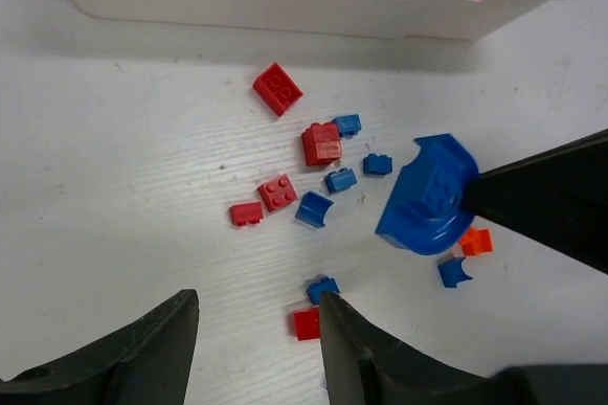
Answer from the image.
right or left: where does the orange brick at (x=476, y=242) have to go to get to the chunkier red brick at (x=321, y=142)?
left
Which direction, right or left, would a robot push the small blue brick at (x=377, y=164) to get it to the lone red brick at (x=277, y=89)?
left
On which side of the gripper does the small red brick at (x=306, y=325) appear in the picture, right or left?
right
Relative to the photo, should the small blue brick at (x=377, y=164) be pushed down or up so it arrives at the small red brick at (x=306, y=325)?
down
